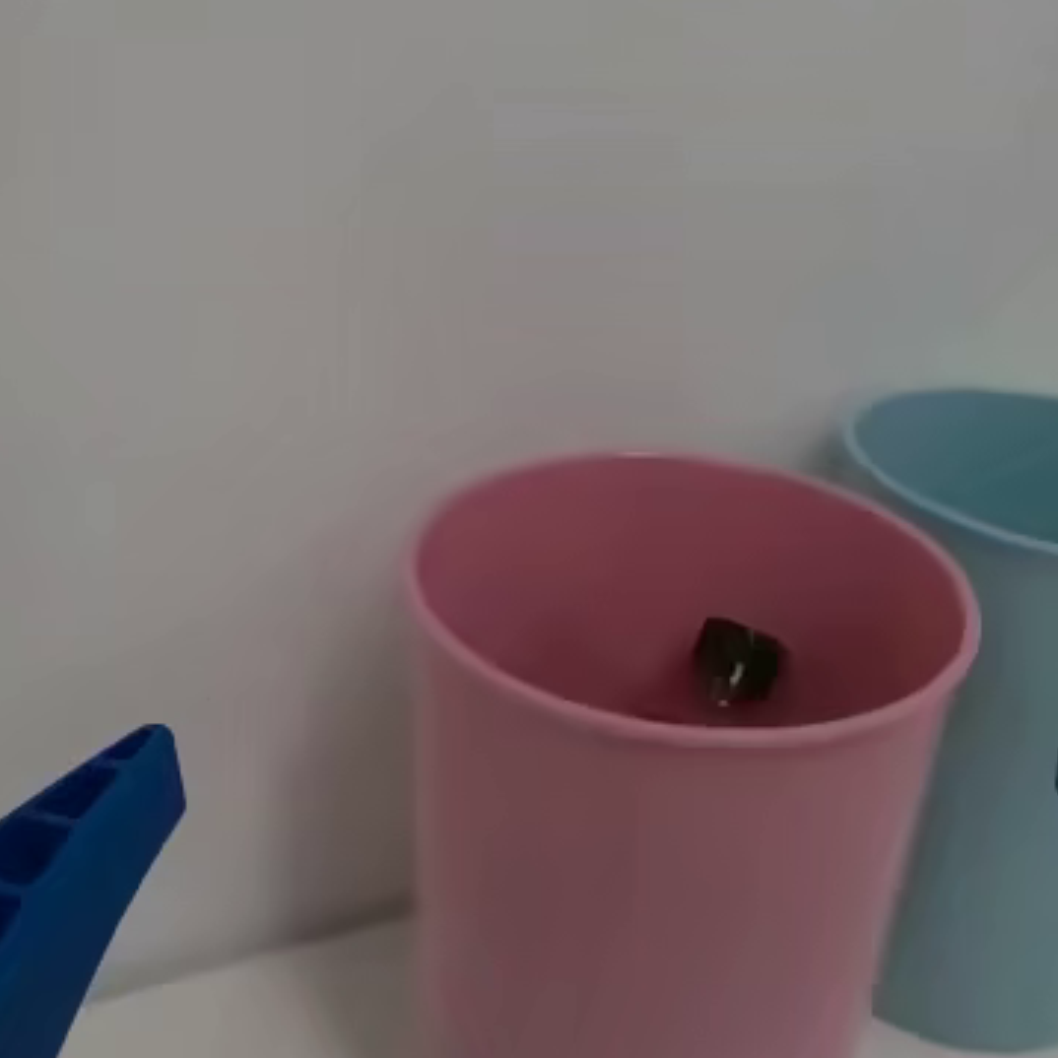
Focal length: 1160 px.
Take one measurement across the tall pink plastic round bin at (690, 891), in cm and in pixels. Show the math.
Actual span: about 14.0 cm
Edge pixels: (415, 818), (878, 951)
Apparent span = sqrt((878 - 415)^2 + (951 - 818)^2) = 482 px
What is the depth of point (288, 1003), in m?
0.45
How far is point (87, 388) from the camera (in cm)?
36.0
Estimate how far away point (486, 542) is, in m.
0.38
